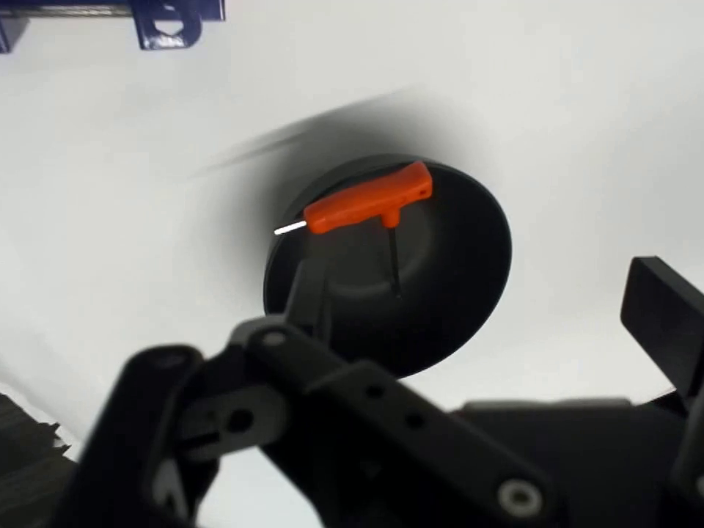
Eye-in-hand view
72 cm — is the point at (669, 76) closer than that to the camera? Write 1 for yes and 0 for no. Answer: 1
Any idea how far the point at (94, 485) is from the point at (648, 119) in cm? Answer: 38.3
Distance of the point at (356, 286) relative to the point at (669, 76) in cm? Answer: 24.7
